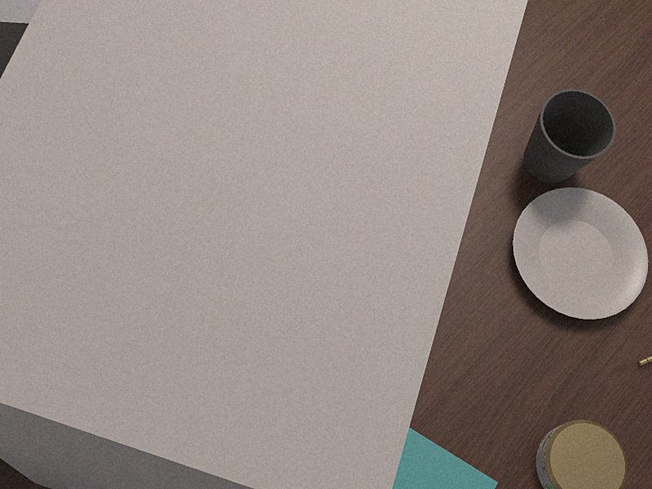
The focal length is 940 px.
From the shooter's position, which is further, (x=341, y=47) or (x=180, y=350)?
(x=341, y=47)

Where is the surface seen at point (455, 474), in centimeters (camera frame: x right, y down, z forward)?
(12.9, 23.1, 94.6)

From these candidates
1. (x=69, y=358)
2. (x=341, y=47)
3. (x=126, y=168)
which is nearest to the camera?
(x=69, y=358)

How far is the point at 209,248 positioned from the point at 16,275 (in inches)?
3.55

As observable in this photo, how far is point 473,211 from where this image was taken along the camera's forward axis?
1.051 meters

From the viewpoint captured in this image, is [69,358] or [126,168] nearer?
[69,358]

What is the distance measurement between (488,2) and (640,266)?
23.16 inches

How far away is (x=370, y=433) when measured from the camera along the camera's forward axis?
0.437 metres

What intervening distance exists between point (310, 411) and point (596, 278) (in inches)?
26.58

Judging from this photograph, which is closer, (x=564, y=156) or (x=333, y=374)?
(x=333, y=374)

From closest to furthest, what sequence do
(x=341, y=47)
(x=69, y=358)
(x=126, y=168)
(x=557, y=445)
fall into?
(x=69, y=358) < (x=126, y=168) < (x=341, y=47) < (x=557, y=445)

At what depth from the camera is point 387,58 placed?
1.670ft

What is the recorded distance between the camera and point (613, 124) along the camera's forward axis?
1.007 m

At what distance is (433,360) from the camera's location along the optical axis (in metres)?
0.985

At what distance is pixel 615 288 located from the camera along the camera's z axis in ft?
3.378

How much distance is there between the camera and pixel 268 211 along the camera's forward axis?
18.47 inches

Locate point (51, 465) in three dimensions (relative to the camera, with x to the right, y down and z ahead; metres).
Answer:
(-0.188, 0.152, 0.648)

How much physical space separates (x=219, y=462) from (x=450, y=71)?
240mm

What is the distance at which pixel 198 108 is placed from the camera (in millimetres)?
484

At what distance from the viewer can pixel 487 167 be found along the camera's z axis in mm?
1073

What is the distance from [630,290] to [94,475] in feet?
2.104

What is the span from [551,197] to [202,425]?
70.8 centimetres

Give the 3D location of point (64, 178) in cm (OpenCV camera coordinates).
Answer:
(-12.8, -3.2, 46.1)
